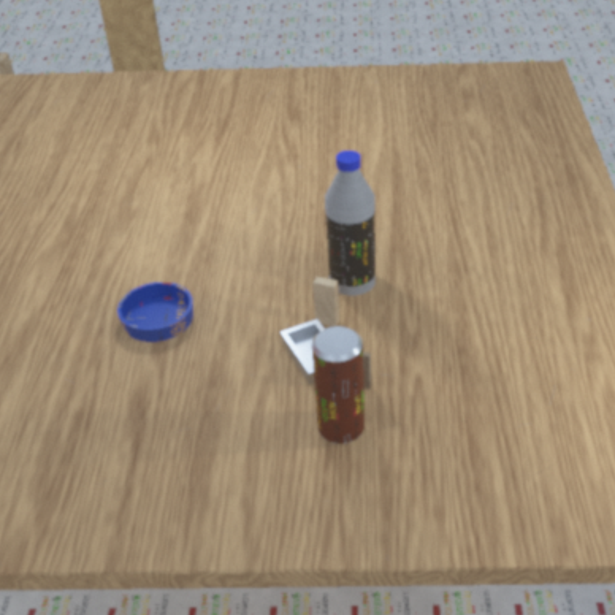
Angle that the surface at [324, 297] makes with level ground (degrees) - 90 deg
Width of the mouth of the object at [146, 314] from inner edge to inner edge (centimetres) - 8.8 centimeters
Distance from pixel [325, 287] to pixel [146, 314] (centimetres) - 24.6 centimeters
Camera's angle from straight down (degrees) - 50 deg
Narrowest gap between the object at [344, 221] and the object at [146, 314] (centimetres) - 18.3 centimeters
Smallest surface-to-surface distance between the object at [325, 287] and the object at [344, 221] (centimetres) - 5.1 centimeters
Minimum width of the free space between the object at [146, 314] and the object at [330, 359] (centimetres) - 23.7 centimeters
